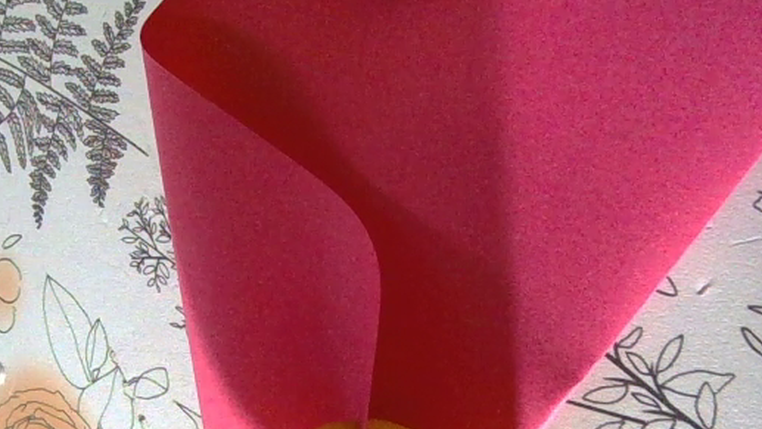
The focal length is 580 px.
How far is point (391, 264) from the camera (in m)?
0.090
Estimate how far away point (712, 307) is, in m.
0.076
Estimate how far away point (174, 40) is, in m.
0.108
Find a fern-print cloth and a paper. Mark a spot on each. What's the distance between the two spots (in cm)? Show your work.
Fern-print cloth: pixel (34, 373), depth ≈ 12.9 cm
Paper: pixel (434, 185), depth ≈ 8.7 cm
Offset in the image plane ≈ 9.3 cm
Depth offset = 12.9 − 8.7 = 4.2 cm
Distance = √(offset in the image plane² + depth offset²) = √(9.3² + 4.2²) = 10.2 cm
